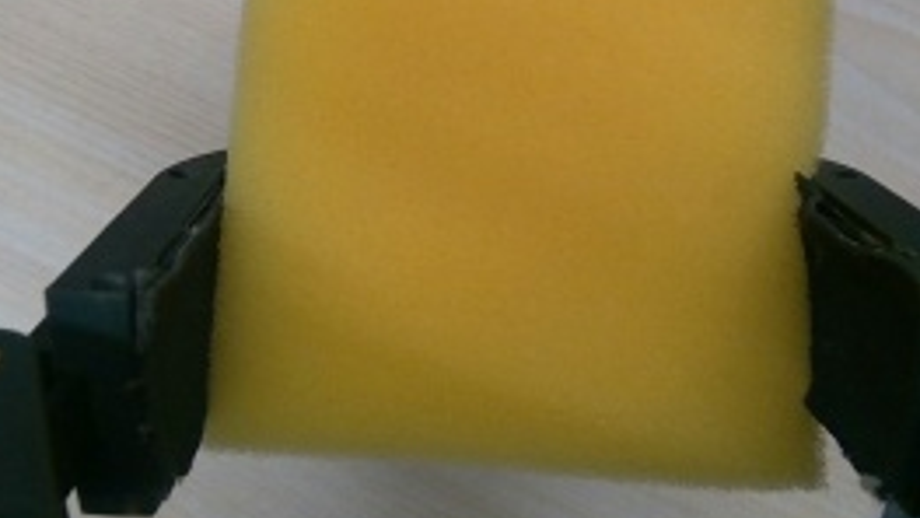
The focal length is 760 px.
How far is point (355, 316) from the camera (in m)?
0.085
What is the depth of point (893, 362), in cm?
7.1
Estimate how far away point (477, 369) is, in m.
0.085
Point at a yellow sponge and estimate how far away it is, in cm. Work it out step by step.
Pixel: (533, 82)
Opposite edges: (239, 89), (819, 109)
Span in the image = √((819 - 239)² + (109 - 89)²) = 580 px
Physical span ≈ 6.7 cm
Distance from the camera = focal length × physical span / span in the image = 760 × 6.7 / 580 = 8.8 cm
